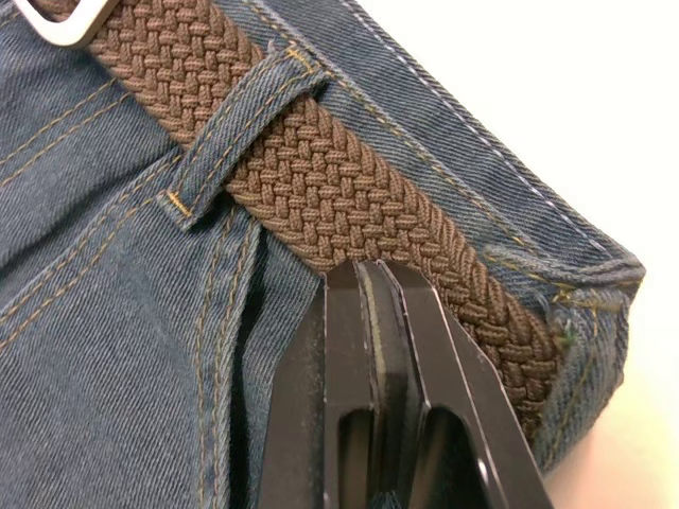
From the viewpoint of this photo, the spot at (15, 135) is 11.4 centimeters away.
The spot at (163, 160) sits 10.5 centimeters from the camera.
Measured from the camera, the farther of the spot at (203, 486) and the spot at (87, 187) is the spot at (87, 187).
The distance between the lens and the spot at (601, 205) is 11.0 centimeters.
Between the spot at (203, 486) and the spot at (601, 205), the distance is 11.8 centimeters.
